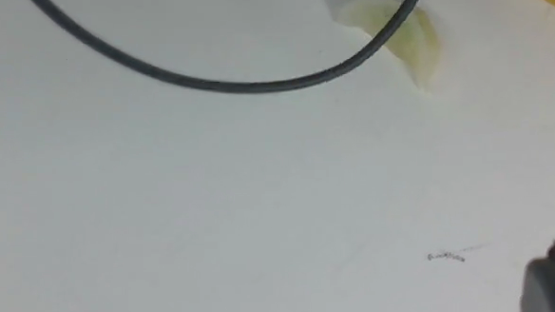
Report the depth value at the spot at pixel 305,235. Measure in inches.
16.3 inches.
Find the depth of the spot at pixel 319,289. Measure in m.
0.402 metres.
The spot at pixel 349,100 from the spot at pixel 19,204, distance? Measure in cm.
17.5 centimetres.
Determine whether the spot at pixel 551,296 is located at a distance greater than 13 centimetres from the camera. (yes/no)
No.
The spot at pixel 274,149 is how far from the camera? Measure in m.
0.431 metres.
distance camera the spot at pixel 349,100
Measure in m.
0.437 metres.
